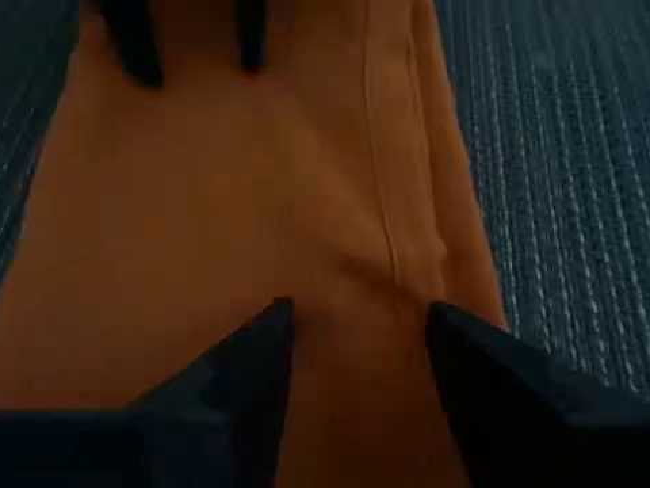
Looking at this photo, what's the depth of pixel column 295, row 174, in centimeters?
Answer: Depth: 13.3cm.
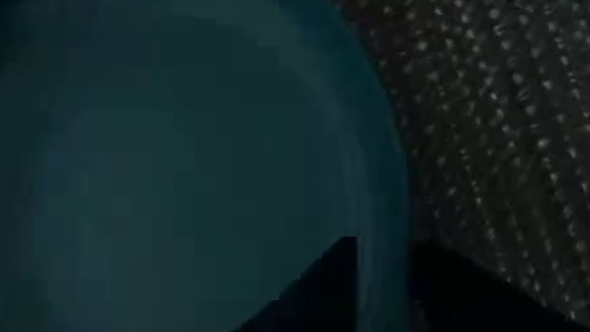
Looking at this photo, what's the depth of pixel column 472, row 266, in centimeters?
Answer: Depth: 8.2cm.
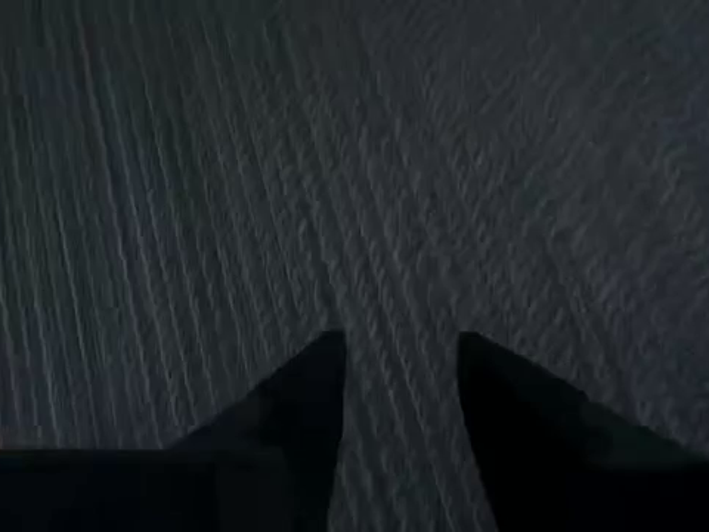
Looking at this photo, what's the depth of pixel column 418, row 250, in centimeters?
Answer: Depth: 16.5cm.
